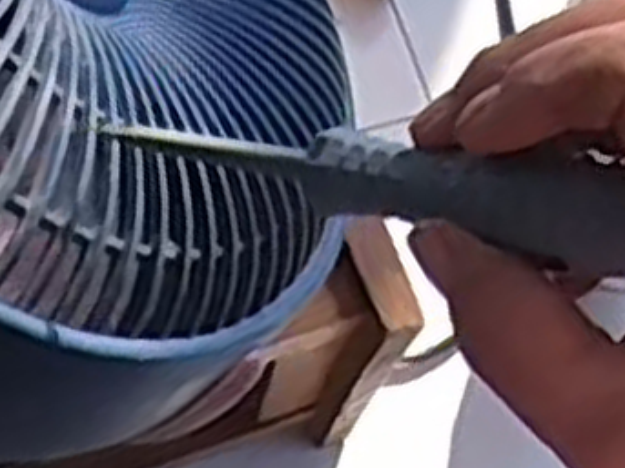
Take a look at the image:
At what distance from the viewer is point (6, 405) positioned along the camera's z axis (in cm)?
38.6

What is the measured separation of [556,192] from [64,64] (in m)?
0.159

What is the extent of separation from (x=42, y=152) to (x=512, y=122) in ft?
0.471

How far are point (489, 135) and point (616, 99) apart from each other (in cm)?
3.1

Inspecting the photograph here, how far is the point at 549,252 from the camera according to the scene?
0.269 metres

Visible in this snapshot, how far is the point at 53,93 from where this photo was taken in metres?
0.365

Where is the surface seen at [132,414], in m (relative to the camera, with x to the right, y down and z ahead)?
(-0.054, 0.054, 0.413)

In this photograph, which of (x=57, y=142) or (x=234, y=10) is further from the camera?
(x=234, y=10)

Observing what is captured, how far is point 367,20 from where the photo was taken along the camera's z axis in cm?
88.1

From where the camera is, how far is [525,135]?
0.264 m

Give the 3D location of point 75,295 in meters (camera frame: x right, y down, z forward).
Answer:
(-0.063, 0.016, 0.367)

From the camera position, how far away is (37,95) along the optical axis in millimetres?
362

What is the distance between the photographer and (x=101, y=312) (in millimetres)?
374

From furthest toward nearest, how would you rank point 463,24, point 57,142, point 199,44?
point 463,24 > point 199,44 > point 57,142

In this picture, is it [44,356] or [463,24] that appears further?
[463,24]

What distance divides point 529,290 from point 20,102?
0.504 ft

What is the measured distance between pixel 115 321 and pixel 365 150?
0.112m

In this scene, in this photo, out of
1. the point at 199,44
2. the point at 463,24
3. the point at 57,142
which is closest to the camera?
the point at 57,142

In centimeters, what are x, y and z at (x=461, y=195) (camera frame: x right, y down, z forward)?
(2.9, -0.8, 27.8)

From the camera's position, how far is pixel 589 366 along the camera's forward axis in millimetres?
266

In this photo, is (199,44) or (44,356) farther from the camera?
(199,44)

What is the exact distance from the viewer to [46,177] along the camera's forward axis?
357 millimetres

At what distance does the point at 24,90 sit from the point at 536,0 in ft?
2.335
